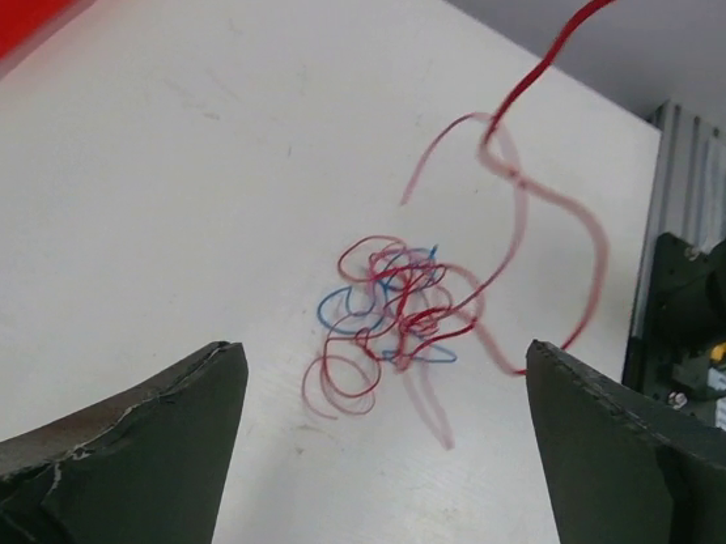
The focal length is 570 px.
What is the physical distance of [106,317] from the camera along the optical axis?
1.260ft

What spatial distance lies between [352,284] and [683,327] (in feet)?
1.008

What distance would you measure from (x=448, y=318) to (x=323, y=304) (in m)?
0.103

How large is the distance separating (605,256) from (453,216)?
0.163 m

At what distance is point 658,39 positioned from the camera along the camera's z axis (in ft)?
2.080

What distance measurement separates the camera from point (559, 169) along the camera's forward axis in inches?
22.52

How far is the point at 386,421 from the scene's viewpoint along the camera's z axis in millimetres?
410

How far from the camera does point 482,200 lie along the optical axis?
52.4cm

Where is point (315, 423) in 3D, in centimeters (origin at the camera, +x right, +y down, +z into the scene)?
(-3.2, 10.5, 39.5)

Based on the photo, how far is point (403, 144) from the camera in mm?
522

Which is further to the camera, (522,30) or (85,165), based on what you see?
(522,30)

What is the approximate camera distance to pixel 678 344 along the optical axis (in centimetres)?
51.1

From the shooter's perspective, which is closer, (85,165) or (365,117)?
(85,165)

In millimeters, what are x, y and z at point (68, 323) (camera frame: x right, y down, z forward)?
(-191, 34, 376)

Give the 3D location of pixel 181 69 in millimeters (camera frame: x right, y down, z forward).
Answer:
(-152, -169, 484)

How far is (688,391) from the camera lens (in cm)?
49.6

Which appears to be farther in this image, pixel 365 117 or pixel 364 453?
pixel 365 117

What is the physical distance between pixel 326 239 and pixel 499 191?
7.20 inches

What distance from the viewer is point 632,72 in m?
0.678

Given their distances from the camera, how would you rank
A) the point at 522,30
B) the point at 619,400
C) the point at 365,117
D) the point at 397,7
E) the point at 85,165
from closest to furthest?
the point at 619,400
the point at 85,165
the point at 365,117
the point at 397,7
the point at 522,30

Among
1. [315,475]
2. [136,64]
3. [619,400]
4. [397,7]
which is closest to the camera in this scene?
[619,400]

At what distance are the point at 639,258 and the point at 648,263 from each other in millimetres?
14

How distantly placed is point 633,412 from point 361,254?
0.375m
